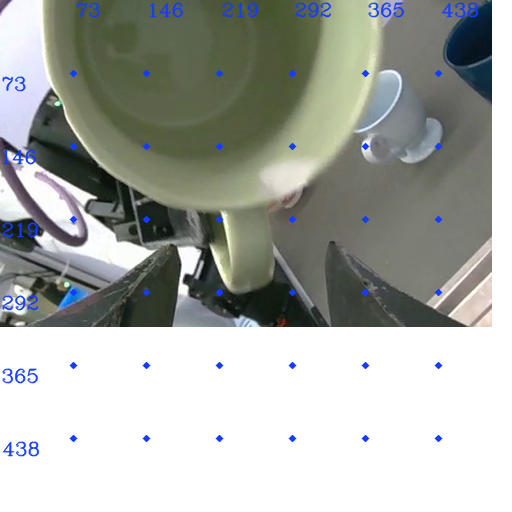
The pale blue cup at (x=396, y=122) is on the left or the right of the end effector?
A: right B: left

A

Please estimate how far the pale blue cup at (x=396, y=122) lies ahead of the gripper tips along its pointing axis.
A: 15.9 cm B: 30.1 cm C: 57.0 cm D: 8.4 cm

B

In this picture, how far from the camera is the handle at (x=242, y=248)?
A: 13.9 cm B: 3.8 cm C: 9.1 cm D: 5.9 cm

A

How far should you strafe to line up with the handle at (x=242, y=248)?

0.3 cm to the left

